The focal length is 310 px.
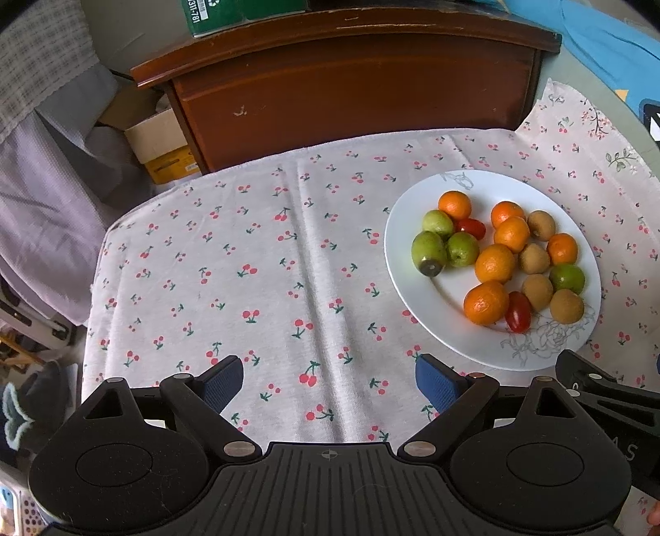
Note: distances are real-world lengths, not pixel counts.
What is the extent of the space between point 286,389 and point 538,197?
29.6 centimetres

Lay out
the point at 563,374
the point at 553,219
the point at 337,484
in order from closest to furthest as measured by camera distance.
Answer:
the point at 337,484
the point at 563,374
the point at 553,219

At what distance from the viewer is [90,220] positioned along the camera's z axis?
0.382m

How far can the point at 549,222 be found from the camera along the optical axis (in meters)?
0.219

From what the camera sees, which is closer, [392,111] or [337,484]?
[337,484]

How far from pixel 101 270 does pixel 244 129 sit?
231mm

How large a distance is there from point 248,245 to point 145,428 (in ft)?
0.747

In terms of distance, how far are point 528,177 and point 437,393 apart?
0.309 m

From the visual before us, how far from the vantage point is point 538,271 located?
0.207 metres

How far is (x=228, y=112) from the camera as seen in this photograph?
0.282m

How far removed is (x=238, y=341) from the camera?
8.82 inches

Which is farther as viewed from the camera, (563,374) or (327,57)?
(327,57)

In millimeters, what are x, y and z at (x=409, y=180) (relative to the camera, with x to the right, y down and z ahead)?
(80, -108, 297)

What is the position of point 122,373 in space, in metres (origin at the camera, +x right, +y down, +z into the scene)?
(-0.180, 0.076, 0.213)

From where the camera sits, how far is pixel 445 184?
27.3 centimetres

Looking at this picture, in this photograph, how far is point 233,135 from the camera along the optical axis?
30.8 cm

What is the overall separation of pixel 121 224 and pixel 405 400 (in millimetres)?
370

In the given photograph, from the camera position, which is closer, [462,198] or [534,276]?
[534,276]

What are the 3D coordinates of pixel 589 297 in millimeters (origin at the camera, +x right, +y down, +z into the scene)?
(219, 10, 192)

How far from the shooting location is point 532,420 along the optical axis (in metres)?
0.063

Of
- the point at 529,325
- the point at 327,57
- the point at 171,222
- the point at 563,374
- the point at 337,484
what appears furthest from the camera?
the point at 171,222

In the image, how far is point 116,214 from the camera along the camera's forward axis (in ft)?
1.395

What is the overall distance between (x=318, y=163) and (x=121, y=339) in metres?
0.271
